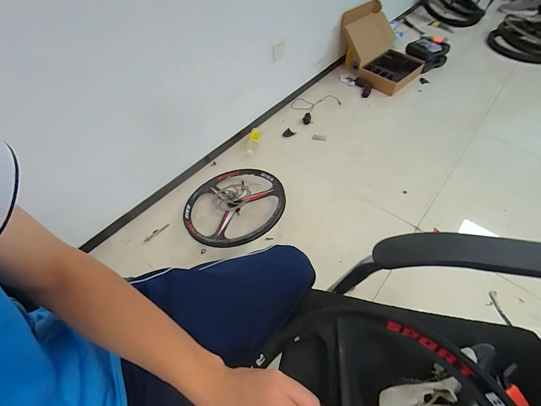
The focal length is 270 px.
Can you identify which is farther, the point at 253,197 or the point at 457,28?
the point at 457,28

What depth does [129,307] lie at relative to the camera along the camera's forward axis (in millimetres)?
320

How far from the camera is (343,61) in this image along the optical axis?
1.949 m

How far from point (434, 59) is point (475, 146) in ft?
2.143

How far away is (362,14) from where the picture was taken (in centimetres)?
167.1

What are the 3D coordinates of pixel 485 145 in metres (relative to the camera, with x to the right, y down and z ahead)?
(1.194, -0.317, 1.524)

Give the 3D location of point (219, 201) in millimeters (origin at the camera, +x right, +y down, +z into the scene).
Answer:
(-209, -7, 1129)

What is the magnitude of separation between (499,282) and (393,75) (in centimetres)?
131.2

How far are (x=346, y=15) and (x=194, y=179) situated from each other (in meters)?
1.409

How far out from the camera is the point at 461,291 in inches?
39.68

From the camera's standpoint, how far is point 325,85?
5.814ft

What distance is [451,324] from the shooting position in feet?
1.602

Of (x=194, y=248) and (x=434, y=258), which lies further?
(x=194, y=248)

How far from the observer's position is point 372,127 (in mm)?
1519

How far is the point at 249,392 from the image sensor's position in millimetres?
293

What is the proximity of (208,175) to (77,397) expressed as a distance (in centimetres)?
106.3

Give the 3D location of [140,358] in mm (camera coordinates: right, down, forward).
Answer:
(-151, 180, 317)

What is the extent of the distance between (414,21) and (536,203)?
1.651 meters

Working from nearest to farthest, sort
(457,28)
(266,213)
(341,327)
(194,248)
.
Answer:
1. (341,327)
2. (194,248)
3. (266,213)
4. (457,28)

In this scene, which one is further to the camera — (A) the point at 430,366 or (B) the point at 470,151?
(B) the point at 470,151

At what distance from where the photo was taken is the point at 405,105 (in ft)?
5.443

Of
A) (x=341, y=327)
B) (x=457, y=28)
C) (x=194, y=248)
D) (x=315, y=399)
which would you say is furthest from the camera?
(x=457, y=28)

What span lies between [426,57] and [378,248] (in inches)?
69.40
